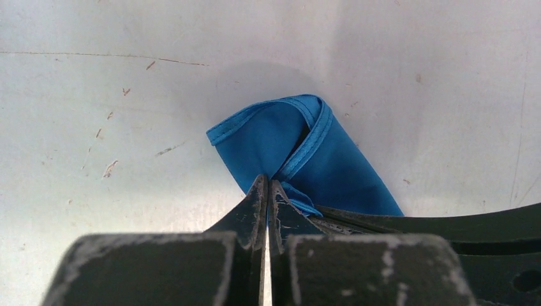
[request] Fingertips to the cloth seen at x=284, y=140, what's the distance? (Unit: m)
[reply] 0.027
